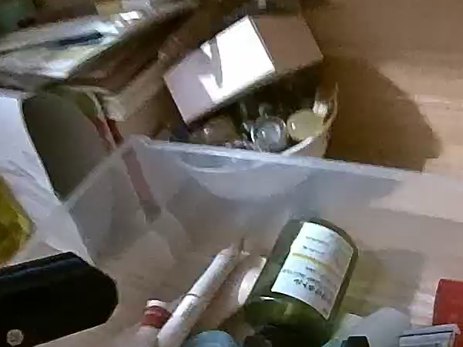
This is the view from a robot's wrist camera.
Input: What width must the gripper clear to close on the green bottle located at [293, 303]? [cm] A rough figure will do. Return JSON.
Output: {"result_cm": 4}
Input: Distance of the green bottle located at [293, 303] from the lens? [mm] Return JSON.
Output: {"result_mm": 198}
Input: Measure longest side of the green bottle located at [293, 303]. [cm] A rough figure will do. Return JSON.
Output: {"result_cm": 6}
